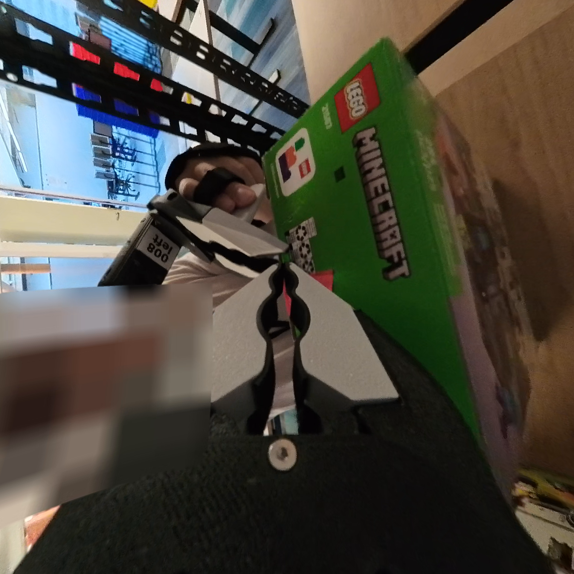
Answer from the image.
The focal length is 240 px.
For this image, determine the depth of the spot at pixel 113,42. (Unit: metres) About 4.082 m.
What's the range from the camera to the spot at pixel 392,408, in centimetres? About 6.3 cm.
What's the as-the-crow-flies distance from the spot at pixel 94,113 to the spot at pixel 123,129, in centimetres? About 59.1 cm.
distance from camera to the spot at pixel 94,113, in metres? About 4.386 m.
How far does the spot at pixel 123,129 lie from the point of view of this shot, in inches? About 195.0 in.
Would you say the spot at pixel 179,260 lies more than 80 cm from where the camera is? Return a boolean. False
